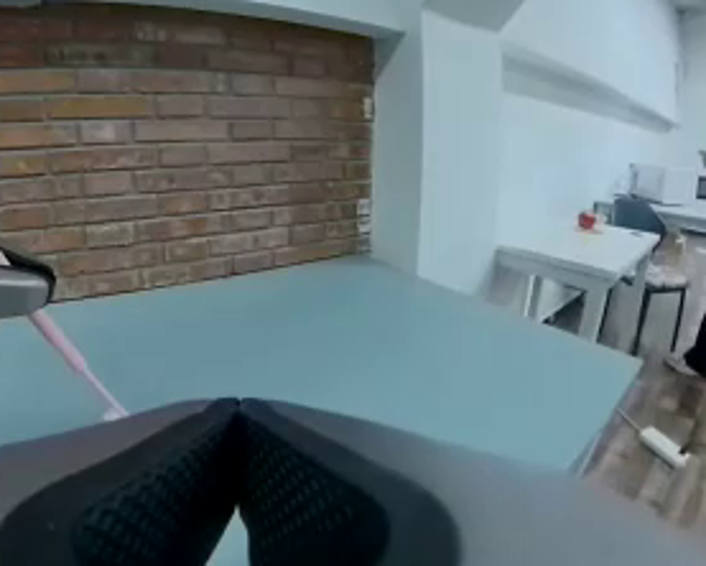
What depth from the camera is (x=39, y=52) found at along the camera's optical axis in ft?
1.622

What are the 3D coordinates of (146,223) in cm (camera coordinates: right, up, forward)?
(-45.3, 12.3, 76.0)

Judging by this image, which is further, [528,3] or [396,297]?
[528,3]

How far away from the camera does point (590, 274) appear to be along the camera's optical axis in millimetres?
1124

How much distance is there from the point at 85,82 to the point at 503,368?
950 mm

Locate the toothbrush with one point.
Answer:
(77, 360)

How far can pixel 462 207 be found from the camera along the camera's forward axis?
115.8 centimetres

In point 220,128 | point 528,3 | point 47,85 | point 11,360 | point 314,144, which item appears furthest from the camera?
point 528,3

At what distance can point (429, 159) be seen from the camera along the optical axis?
3.364ft

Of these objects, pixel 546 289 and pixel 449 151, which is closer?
pixel 449 151

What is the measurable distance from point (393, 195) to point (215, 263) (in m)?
0.544

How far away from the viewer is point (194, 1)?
597 mm

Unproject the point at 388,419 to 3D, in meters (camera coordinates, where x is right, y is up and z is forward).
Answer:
(0.051, -0.181, 0.528)

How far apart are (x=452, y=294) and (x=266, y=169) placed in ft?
1.783

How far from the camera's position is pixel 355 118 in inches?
41.71

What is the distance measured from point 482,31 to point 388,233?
69.1 centimetres

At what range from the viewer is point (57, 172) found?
60.0cm

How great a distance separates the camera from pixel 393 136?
1062 millimetres
